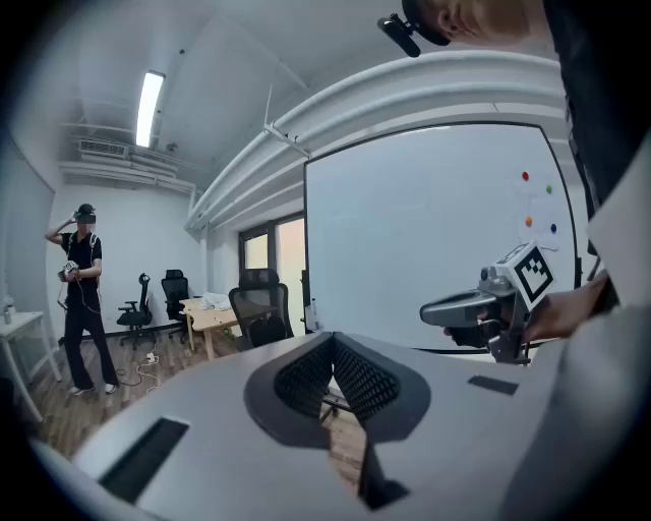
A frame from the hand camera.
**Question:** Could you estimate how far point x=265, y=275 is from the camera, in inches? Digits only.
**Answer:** 51.2

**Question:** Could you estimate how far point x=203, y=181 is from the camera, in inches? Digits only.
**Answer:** 97.4

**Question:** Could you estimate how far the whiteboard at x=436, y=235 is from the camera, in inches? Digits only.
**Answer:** 18.3

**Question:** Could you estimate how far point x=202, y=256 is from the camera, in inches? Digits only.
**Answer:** 98.1

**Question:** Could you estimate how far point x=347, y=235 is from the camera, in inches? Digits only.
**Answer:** 25.0

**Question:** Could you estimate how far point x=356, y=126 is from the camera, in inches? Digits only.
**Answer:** 30.6

